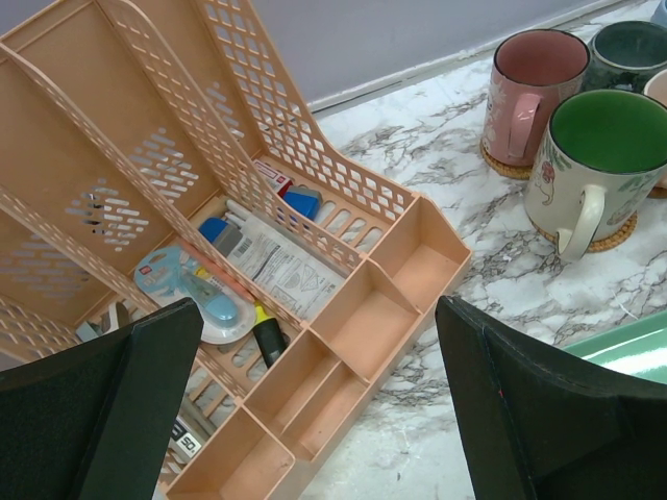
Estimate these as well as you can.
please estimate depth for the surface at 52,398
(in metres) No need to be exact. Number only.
0.07
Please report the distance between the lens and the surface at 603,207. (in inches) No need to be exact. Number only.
14
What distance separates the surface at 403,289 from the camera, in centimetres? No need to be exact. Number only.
43
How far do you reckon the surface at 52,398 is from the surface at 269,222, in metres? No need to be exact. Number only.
0.42
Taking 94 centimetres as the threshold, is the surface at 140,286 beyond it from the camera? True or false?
False
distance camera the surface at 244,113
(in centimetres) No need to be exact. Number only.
50
